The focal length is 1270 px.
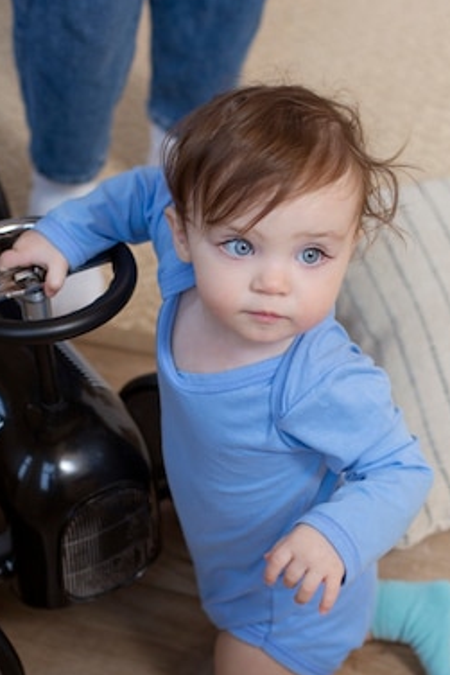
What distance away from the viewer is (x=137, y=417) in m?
1.04

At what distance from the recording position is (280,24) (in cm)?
176

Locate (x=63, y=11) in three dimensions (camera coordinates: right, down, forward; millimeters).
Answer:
(-143, -287, 1150)

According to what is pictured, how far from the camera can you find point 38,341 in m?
0.75

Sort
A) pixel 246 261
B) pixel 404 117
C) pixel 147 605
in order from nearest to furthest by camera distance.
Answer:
1. pixel 246 261
2. pixel 147 605
3. pixel 404 117

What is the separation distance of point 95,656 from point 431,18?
3.66 ft

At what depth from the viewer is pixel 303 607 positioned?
860mm

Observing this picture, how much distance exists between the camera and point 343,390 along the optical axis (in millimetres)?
745

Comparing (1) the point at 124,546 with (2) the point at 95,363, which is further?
(2) the point at 95,363

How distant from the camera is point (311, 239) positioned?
2.31 ft

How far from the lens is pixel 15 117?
5.17ft

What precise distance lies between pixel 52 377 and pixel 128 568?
0.17 m

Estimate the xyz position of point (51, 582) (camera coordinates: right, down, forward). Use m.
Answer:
(-0.13, 0.18, 0.91)

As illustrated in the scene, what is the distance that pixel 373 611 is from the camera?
39.3 inches

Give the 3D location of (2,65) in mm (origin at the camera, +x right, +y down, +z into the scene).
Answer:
(-284, -346, 1657)

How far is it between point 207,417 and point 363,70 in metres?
1.00

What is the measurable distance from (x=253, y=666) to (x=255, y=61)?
0.99 meters

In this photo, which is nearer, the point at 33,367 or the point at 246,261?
the point at 246,261

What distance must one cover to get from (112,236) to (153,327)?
0.43 metres

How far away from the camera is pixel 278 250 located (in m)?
0.71

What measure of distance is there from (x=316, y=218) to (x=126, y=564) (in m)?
0.36

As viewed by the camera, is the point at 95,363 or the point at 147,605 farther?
the point at 95,363

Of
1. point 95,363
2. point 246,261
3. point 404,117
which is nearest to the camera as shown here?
point 246,261
